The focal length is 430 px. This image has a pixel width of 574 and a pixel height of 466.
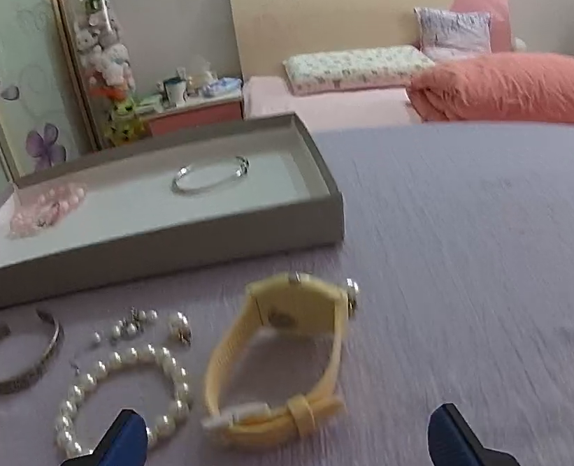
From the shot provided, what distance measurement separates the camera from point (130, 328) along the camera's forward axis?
24.1 cm

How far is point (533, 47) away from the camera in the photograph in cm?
214.6

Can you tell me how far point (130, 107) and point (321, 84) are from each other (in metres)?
0.964

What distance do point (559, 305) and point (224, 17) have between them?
2.202 meters

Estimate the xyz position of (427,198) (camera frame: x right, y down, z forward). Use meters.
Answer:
(0.111, -0.030, 0.331)

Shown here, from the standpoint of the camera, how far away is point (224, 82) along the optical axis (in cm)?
207.3

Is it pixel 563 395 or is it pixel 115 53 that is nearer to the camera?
pixel 563 395

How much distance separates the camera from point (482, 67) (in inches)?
45.09

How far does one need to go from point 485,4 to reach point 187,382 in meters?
2.487

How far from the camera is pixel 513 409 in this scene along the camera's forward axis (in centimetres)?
16.2

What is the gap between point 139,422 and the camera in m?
0.101

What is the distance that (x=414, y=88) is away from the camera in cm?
150.8

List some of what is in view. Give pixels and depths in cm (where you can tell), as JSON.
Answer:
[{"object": "silver cuff", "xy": [19, 359], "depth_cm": 22.9}, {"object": "silver bangle", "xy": [211, 175]}, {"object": "pearl bracelet", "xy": [122, 397]}, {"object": "grey tray", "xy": [143, 258], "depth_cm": 26.9}, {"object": "orange duvet", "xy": [521, 90], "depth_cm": 104.3}, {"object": "yellow watch", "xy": [280, 362], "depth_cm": 20.6}]

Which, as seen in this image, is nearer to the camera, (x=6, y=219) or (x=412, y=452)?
(x=412, y=452)

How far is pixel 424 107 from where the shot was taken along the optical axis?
143.4 cm

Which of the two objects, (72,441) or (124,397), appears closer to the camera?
(72,441)

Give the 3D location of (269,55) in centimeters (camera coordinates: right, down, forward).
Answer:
(-8.8, -91.0, 207.3)

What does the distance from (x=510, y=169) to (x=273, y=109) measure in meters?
1.385
